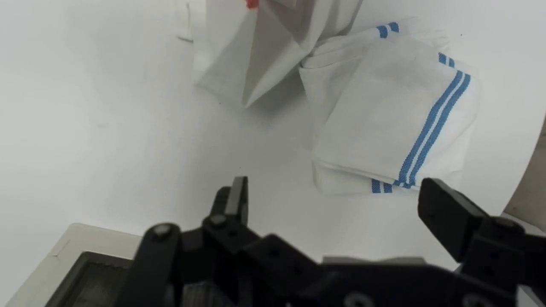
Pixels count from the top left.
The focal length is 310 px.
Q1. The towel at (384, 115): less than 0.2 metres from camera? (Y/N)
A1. N

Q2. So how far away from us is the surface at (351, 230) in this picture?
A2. 0.495 metres

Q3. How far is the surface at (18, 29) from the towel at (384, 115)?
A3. 0.421 metres

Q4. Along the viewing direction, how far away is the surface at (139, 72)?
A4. 0.377 metres

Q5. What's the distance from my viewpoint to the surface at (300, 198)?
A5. 0.463 metres

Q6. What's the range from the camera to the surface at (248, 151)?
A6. 0.425 metres

